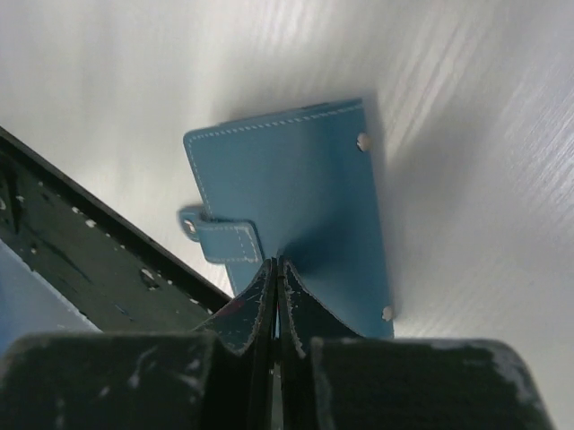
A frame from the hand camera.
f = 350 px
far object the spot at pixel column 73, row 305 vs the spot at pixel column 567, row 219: the spot at pixel column 73, row 305
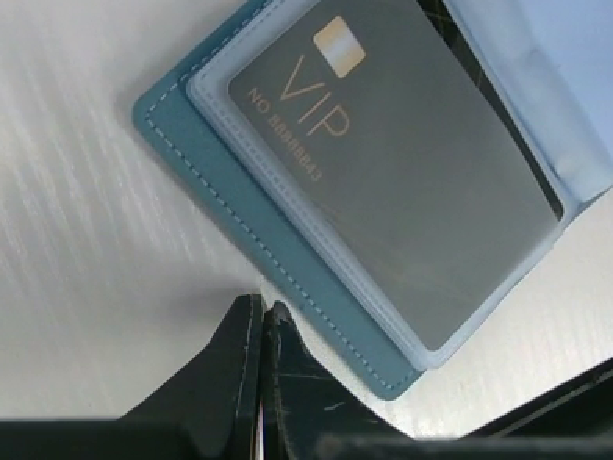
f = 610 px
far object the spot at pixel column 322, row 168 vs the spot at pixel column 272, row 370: the spot at pixel column 322, row 168
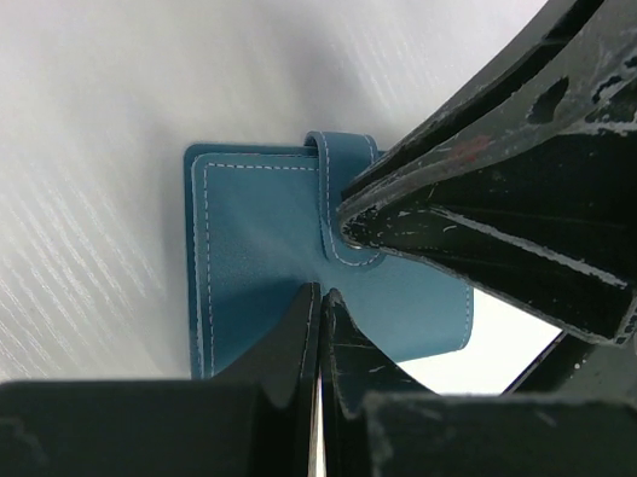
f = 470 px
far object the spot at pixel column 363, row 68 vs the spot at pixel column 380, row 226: the spot at pixel column 363, row 68
